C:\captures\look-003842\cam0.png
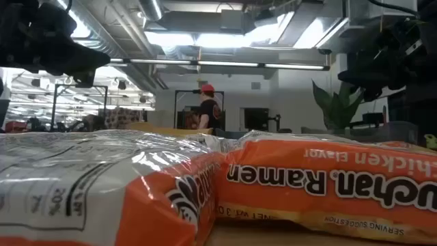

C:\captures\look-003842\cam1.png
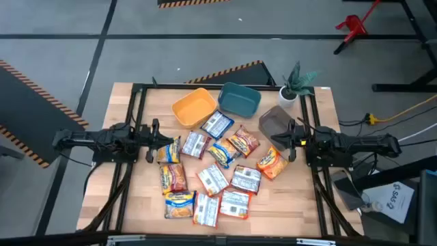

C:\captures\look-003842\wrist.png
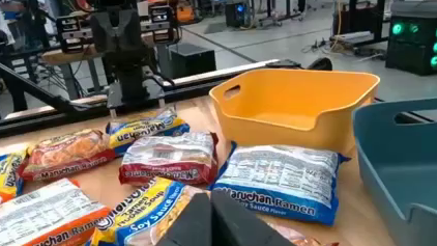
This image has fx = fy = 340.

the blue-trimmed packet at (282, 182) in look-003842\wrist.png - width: 4.8 in
